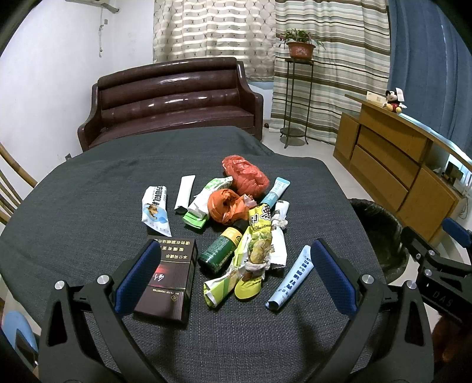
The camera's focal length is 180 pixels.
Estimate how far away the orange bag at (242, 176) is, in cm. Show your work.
Physical size: about 4.1 cm
Opposite edges: (233, 186), (254, 165)
Size in the image = sqrt((254 - 233)^2 + (186 - 165)^2) = 30 px
Distance from the camera = focal length * physical size / size in the image = 180 * 4.1 / 30 = 24.6 cm
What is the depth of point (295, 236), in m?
0.20
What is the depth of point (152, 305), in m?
0.11
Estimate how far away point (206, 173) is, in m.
0.31
